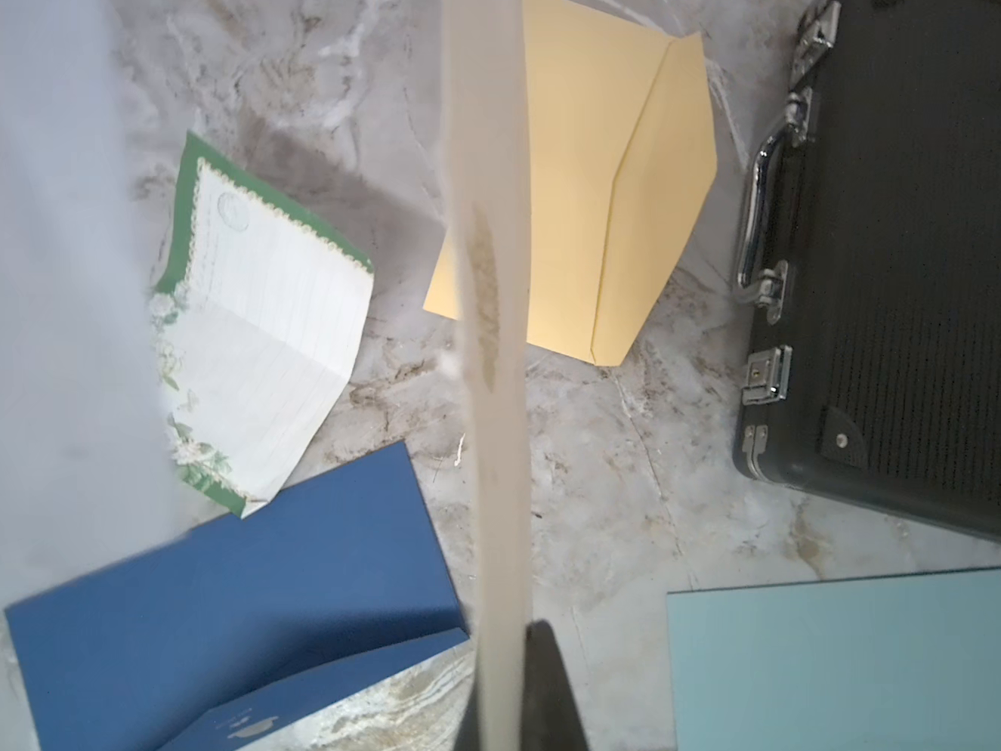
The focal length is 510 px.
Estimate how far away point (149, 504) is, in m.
0.282
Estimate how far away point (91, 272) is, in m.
0.297
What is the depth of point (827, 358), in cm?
25.7
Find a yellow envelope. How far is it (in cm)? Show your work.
Pixel: (619, 109)
Edges: (618, 18), (623, 358)
Size in pixels = √((623 - 618)² + (358 - 18)²) = 340 px
Actual size ≈ 21.8 cm
Distance from the camera = focal length × actual size / size in pixels = 510 × 21.8 / 340 = 32.7 cm
